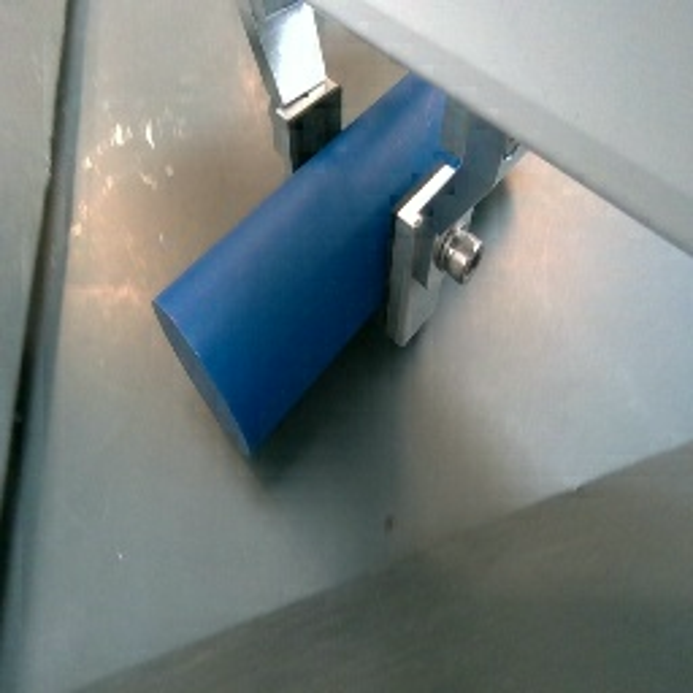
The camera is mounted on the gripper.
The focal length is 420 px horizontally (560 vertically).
Depth reading at the spot at pixel (x=71, y=605)?
(A) 22.3 cm
(B) 43.3 cm
(C) 11.4 cm
(D) 84.4 cm
C
Depth reading at the spot at pixel (x=342, y=391)?
(A) 14.0 cm
(B) 22.5 cm
A
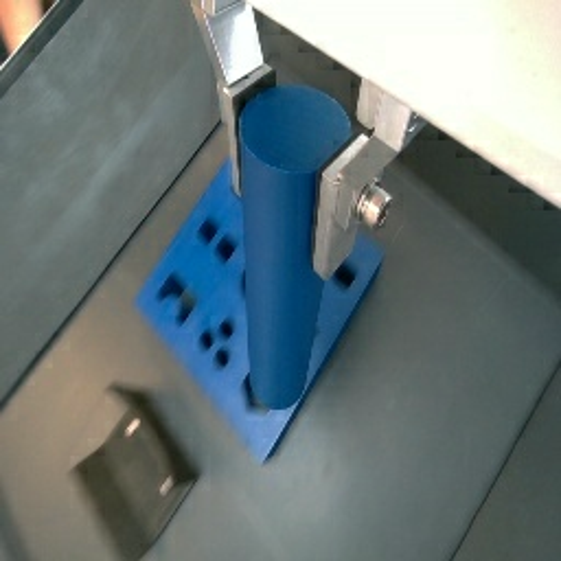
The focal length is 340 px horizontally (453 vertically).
Depth reading at the spot at pixel (x=505, y=481)?
(A) 17.3 cm
(B) 36.5 cm
B
Depth reading at the spot at pixel (x=551, y=329)?
(A) 108.0 cm
(B) 24.4 cm
(C) 40.0 cm
(D) 65.7 cm
C
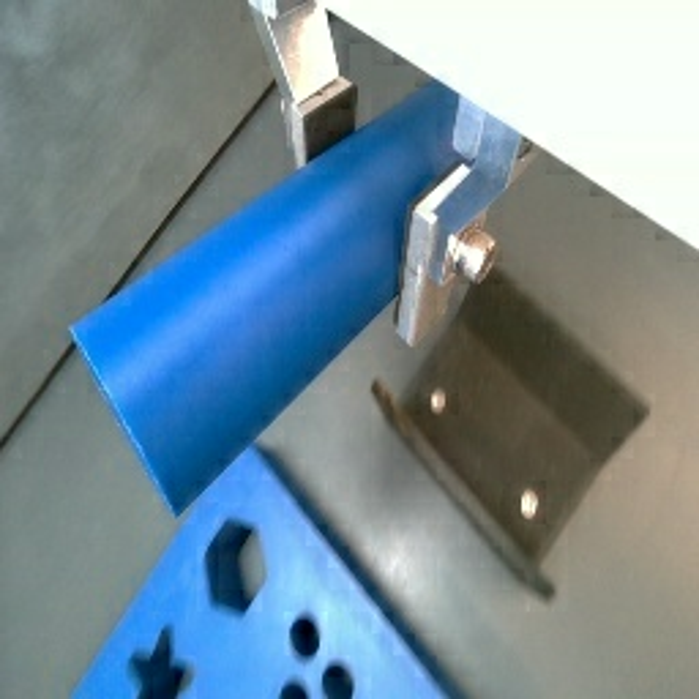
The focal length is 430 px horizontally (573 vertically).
Depth reading at the spot at pixel (x=217, y=154)?
(A) 41.1 cm
(B) 22.4 cm
A
Depth reading at the spot at pixel (x=42, y=263)?
(A) 37.0 cm
(B) 65.6 cm
A
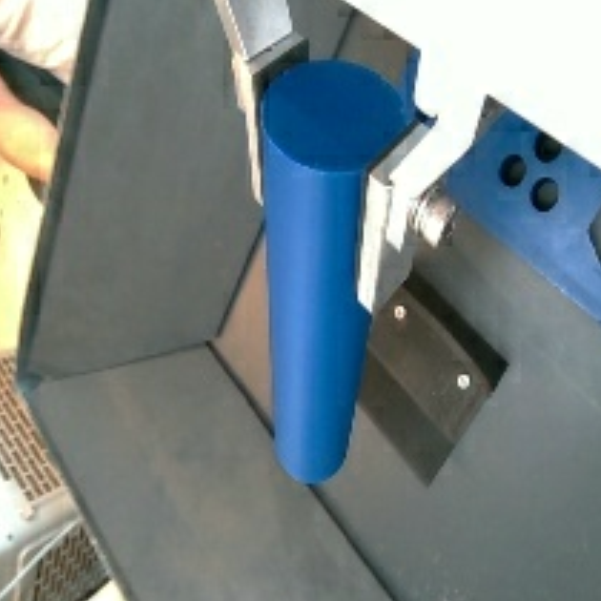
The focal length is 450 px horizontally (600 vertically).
Depth reading at the spot at pixel (x=181, y=87)?
(A) 22.7 cm
(B) 89.5 cm
(C) 45.1 cm
(D) 11.4 cm
C
Depth reading at the spot at pixel (x=496, y=582)?
(A) 86.9 cm
(B) 41.3 cm
B
